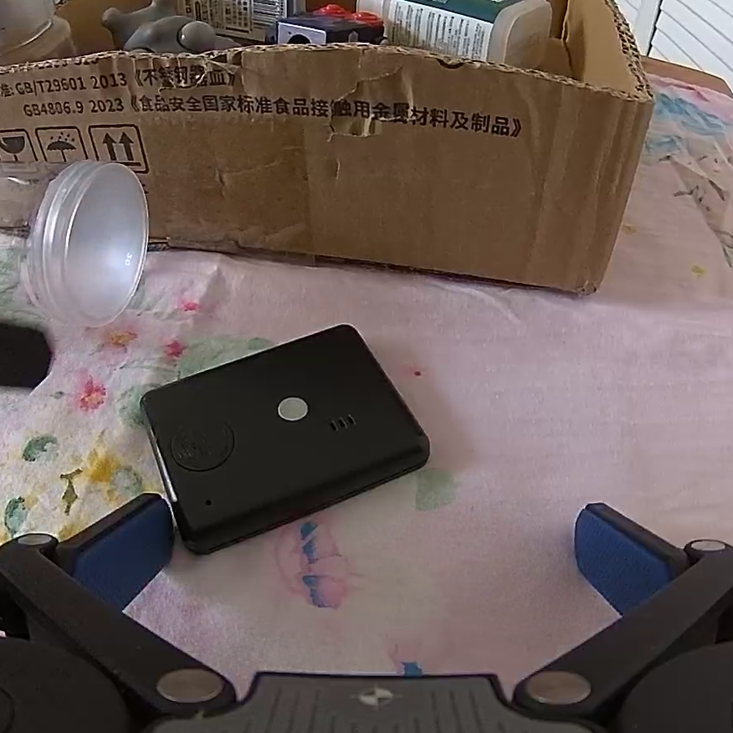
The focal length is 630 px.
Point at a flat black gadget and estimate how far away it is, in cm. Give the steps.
Location: (283, 436)
Edges: (162, 478), (396, 389)
Apparent span = √((396 − 162)² + (478 − 389)²) = 250 px
Real span ≈ 6.6 cm
Distance from the camera = focal length × real span / apparent span = 630 × 6.6 / 250 = 16.6 cm
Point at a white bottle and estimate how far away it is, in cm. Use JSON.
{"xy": [450, 12], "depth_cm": 25.8}
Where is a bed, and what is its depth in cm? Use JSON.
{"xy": [648, 416], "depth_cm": 17.3}
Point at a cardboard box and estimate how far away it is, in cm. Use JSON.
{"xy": [312, 164], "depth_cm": 18.1}
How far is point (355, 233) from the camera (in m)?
0.199
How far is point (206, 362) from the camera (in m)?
0.187
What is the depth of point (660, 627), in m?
0.066
